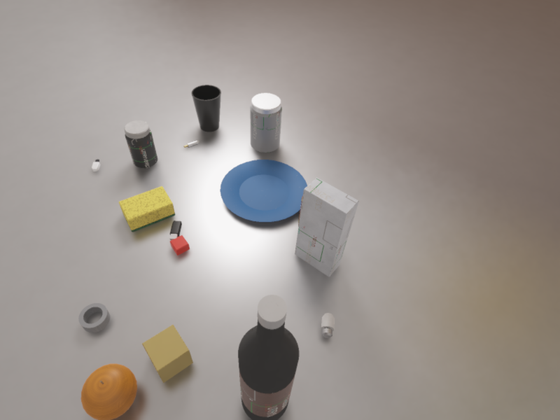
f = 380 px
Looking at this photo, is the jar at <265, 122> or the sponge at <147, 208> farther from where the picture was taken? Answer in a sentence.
The jar sits farther back.
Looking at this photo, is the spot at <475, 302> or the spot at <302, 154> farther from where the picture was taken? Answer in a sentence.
The spot at <302, 154> sits farther back.
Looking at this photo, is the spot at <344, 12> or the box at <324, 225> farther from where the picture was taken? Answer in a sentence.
The spot at <344, 12> sits farther back.
